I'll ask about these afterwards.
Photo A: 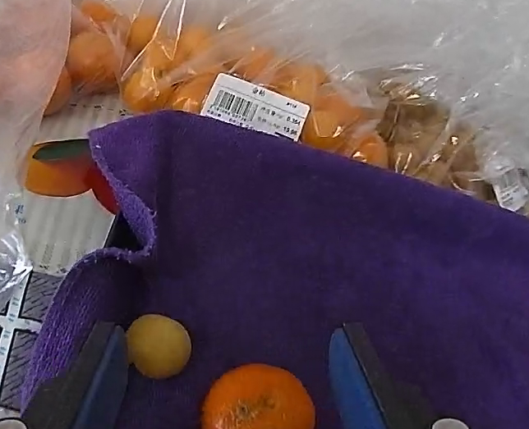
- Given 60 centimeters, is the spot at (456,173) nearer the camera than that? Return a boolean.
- true
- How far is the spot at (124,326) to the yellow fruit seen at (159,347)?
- 2 centimeters
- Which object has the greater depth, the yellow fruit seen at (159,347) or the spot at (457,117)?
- the spot at (457,117)
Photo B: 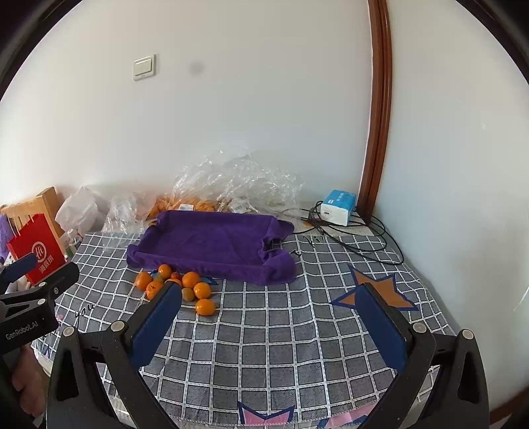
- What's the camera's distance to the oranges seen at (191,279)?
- 37 centimeters
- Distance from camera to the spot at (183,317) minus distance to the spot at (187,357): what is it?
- 6 centimeters
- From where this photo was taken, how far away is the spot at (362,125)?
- 60 centimeters
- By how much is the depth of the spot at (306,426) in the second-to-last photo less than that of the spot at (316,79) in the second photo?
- 35 centimeters
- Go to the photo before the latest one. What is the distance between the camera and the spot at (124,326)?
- 19 centimeters
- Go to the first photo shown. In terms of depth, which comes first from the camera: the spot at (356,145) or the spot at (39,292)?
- the spot at (39,292)
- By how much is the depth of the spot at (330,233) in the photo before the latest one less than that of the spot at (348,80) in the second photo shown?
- 26 centimeters
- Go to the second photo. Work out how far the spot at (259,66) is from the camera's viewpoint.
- 49 centimeters
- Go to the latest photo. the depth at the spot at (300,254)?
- 47 centimeters
